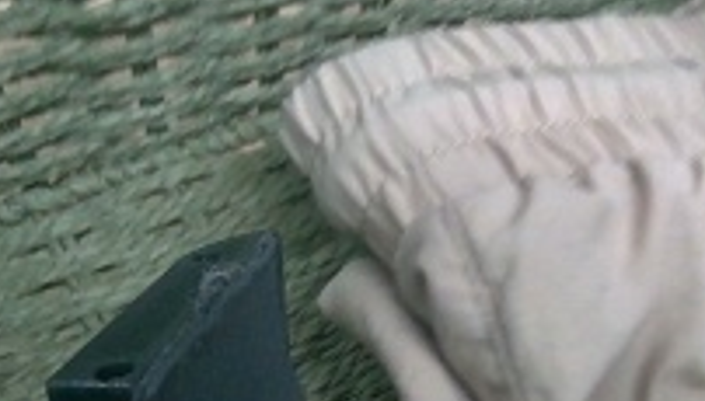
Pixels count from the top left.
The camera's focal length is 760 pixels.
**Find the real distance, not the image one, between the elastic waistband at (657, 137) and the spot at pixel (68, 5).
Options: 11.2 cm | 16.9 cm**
11.2 cm

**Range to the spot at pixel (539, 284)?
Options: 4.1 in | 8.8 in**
4.1 in

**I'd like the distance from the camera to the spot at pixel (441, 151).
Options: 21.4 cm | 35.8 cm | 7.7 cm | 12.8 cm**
12.8 cm

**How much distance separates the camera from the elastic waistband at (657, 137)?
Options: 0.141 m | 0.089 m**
0.141 m

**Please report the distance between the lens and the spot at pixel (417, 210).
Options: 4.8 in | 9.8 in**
4.8 in

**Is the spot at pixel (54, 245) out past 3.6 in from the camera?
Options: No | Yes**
Yes

